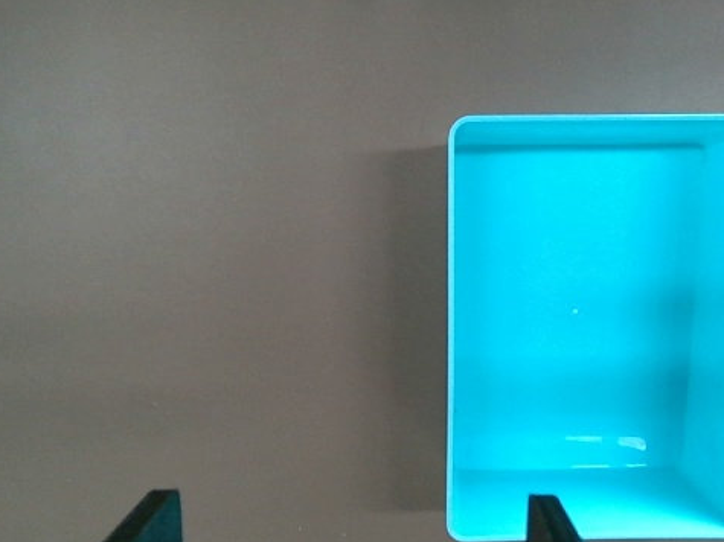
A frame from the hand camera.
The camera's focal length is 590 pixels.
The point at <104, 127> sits 52.1cm from the camera.
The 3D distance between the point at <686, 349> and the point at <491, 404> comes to 18.2cm.
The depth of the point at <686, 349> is 50.8cm.
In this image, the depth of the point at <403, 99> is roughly 50.1cm.
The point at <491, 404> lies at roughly 52.8cm from the camera.
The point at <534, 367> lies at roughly 52.1cm from the camera.
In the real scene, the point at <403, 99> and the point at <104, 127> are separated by 25.6cm, point to point.
